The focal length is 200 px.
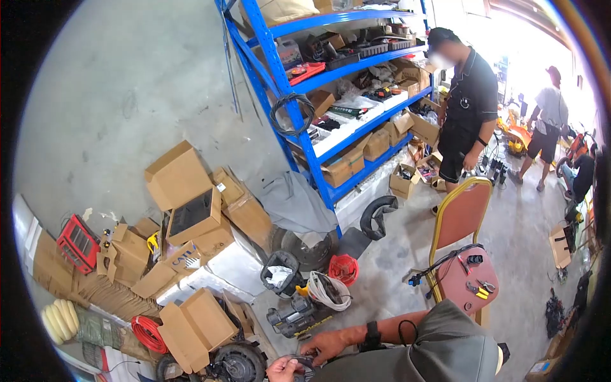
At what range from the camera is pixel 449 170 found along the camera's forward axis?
3.880 ft

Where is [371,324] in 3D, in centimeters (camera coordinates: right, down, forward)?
(15.0, 32.0, 38.6)

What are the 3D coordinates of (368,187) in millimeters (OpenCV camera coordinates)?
(491, -57, 1617)

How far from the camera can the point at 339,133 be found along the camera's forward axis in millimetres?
1084

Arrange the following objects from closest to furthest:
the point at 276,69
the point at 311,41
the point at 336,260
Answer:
1. the point at 276,69
2. the point at 311,41
3. the point at 336,260

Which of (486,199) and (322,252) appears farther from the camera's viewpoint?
(322,252)

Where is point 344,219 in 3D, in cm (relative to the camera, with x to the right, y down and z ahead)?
(29.5, 21.9, 165.4)

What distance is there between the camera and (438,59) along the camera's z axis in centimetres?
107.9

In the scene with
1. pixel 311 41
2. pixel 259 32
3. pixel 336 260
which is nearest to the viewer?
pixel 259 32

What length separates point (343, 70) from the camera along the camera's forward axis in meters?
0.840

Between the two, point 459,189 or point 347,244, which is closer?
point 459,189

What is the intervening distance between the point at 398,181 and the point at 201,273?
165.8 cm

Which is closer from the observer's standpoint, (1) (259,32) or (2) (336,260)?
(1) (259,32)

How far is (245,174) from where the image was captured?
1.314 metres

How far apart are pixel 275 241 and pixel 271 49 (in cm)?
123.3

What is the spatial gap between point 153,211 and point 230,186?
1.992 feet

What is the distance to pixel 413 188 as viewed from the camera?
173.4 cm

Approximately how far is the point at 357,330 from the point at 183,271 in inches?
44.17

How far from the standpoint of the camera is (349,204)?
1.589 metres

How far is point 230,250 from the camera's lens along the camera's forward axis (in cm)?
111.3

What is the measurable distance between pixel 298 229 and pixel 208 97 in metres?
1.035

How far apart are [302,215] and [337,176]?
0.351 m

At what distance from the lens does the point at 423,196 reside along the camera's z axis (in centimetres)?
165.9
